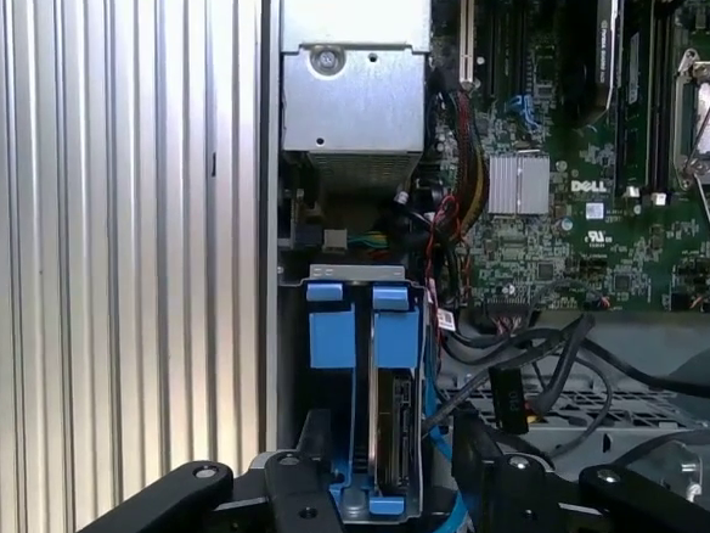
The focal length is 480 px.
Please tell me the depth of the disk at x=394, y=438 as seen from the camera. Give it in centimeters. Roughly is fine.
23 centimeters.
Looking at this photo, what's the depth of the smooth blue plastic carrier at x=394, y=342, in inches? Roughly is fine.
The smooth blue plastic carrier at x=394, y=342 sits about 9 inches away.
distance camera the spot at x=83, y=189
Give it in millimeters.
378 millimeters or so.
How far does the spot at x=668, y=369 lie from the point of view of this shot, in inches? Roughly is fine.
Around 15 inches.
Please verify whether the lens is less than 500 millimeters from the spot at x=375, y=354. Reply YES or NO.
YES
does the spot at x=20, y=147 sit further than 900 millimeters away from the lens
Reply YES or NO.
NO
